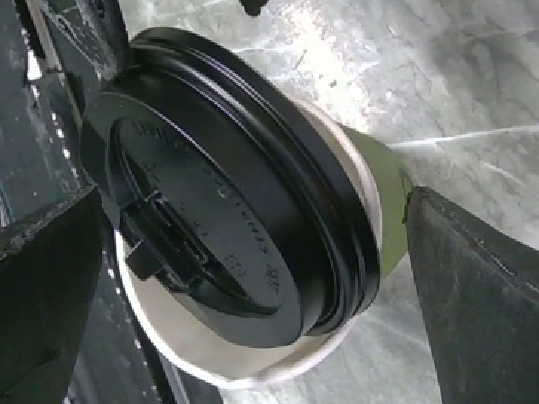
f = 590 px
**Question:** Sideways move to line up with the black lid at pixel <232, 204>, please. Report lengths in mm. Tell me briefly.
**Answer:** Approximately 4 mm left.

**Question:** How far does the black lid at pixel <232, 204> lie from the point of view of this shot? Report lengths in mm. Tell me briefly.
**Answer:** 125 mm or so.

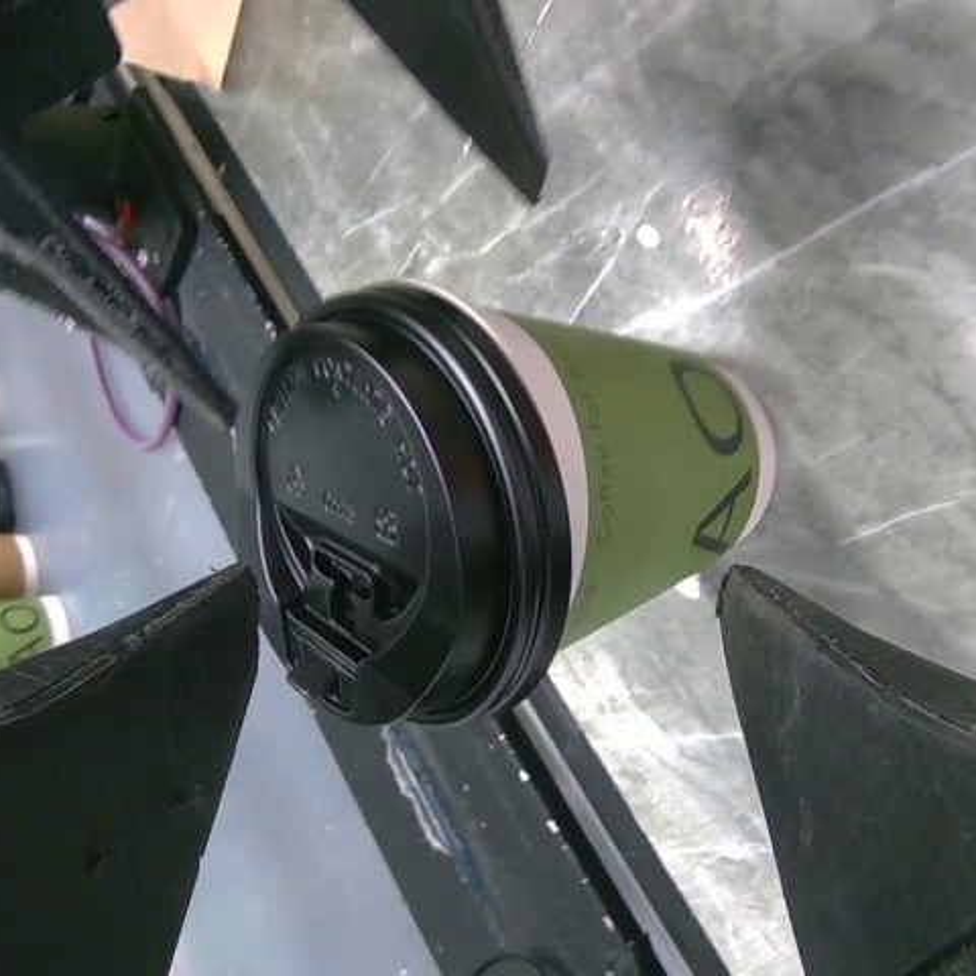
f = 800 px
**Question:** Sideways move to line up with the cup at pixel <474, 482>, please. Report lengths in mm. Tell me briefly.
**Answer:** Approximately 2 mm left.

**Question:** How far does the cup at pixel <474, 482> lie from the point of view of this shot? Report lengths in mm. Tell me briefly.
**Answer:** 131 mm or so.

